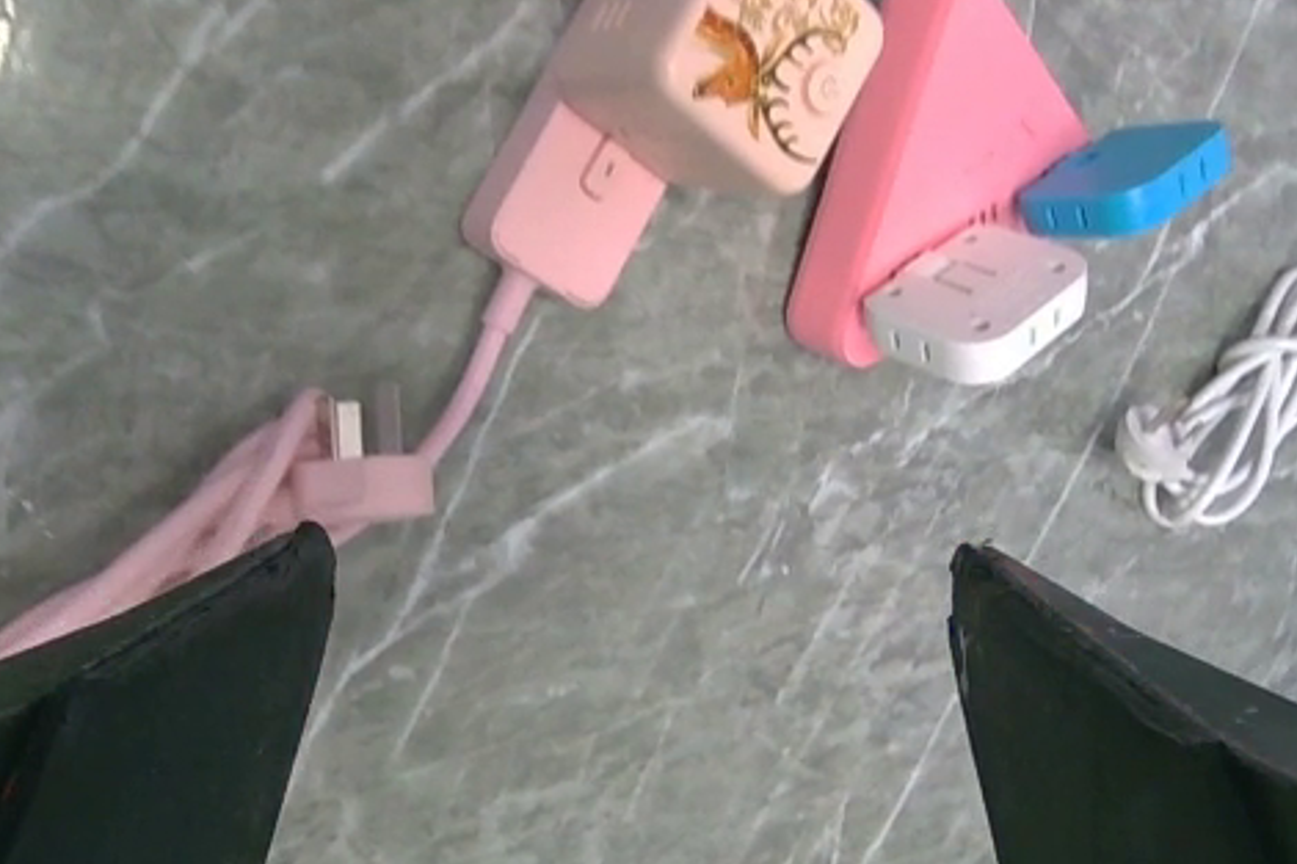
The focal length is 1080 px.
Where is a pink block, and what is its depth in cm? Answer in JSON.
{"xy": [964, 117], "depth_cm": 36.9}
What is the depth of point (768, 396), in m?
0.406
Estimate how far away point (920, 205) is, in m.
0.372
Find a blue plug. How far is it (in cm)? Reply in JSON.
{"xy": [1141, 178], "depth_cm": 36.4}
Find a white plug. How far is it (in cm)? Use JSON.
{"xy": [975, 310], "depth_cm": 34.4}
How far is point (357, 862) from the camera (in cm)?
35.6
